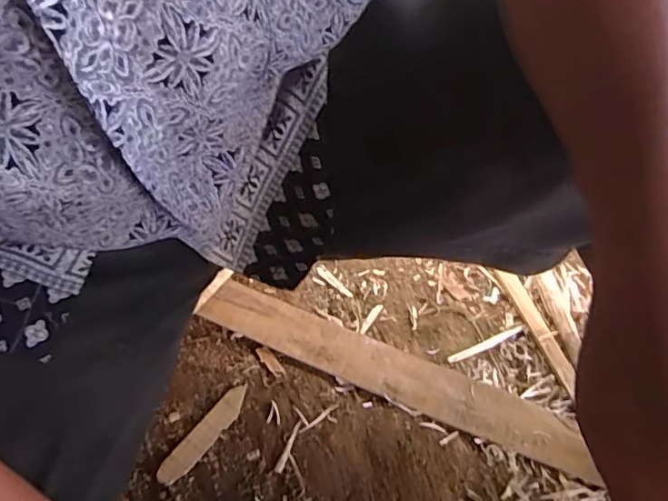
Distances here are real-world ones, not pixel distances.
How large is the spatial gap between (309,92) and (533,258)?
0.623 ft

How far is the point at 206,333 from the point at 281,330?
0.077 m

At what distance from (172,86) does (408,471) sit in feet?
1.289

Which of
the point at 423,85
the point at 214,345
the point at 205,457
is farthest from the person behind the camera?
the point at 214,345

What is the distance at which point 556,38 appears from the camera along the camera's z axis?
0.281 m

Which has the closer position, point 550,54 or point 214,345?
point 550,54

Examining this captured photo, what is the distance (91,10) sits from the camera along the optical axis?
178 millimetres

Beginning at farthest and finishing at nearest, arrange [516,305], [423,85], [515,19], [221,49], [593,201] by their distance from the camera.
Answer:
[516,305] > [423,85] > [515,19] > [593,201] > [221,49]

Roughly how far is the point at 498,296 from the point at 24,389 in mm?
501

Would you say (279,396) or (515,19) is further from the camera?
(279,396)

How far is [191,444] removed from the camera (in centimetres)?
48.6

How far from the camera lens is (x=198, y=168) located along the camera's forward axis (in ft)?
0.962

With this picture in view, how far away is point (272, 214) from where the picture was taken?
37.1 cm

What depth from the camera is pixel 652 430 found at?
220 millimetres

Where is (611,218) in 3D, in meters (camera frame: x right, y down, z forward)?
(0.128, -0.014, 0.256)

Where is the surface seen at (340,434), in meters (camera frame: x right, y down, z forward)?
(0.006, 0.171, 0.502)

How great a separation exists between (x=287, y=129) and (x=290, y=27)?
0.088 metres

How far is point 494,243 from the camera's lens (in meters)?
0.371

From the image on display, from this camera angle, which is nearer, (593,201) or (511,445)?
(593,201)

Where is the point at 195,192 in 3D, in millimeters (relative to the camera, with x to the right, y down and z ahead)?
(-72, -30, 290)

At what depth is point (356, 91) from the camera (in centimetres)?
36.6

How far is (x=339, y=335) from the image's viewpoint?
57.3 cm
